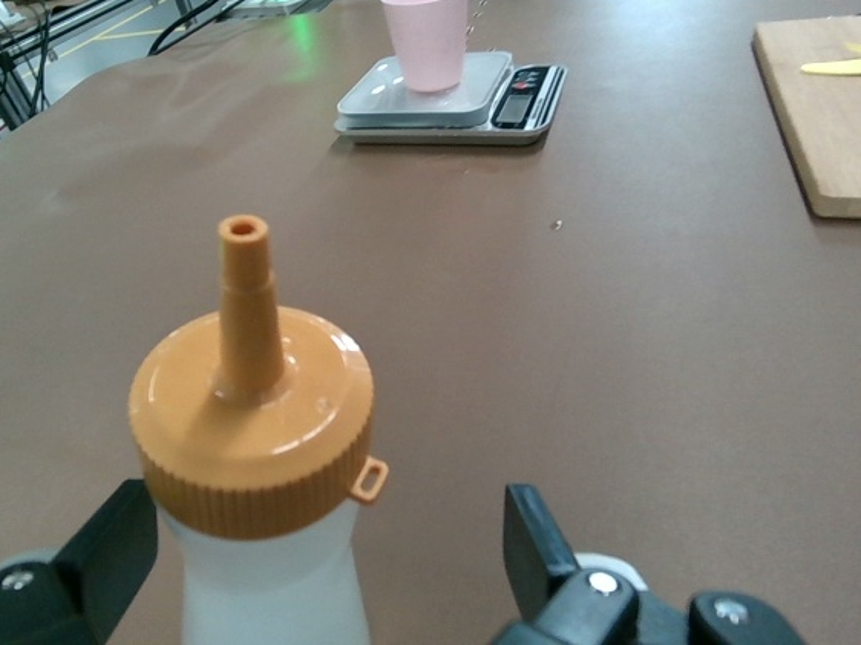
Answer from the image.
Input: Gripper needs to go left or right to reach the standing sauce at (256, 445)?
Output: left
